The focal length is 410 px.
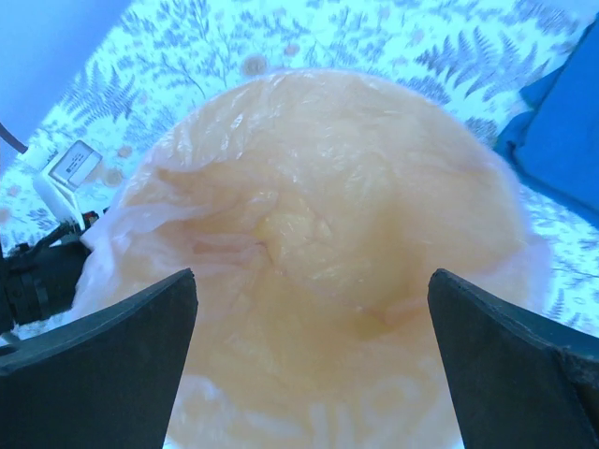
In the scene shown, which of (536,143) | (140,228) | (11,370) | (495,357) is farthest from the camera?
(536,143)

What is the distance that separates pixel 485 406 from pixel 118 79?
63.3 centimetres

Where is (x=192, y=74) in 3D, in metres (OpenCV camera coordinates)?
(-0.148, -0.208, 0.567)

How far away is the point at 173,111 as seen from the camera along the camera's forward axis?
557 mm

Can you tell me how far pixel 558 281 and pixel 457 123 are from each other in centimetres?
28.6

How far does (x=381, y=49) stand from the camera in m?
0.520

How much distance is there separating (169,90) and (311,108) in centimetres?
38.3

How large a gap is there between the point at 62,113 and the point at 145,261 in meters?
0.473

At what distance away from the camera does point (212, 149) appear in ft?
0.849

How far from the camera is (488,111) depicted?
18.50 inches

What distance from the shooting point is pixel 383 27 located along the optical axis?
0.527 m

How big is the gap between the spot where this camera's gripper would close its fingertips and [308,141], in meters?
0.134

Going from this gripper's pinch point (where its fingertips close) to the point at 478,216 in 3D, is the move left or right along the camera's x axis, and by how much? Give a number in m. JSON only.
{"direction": "right", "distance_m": 0.094}

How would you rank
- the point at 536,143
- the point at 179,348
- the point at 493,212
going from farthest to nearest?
1. the point at 536,143
2. the point at 493,212
3. the point at 179,348

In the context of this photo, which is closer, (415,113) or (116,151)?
(415,113)

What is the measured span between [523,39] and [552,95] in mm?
99

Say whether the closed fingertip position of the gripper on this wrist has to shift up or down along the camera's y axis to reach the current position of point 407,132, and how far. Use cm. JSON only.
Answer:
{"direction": "up", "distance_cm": 7.5}

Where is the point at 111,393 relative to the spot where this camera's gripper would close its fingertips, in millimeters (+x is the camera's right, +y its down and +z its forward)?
(-46, 17, -59)

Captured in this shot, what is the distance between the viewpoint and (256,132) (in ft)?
0.856

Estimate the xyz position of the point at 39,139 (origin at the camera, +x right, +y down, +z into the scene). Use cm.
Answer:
(-37.3, -12.2, 59.1)

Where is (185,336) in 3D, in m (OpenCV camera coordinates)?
(-0.039, 0.038, 0.138)

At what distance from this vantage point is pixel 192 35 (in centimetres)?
58.5

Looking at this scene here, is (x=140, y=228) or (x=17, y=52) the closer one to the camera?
(x=140, y=228)

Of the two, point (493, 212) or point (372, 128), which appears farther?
point (372, 128)

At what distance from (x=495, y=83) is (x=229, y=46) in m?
0.353

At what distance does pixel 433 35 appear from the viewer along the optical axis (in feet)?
1.674

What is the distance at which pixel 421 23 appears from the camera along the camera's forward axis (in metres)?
0.518
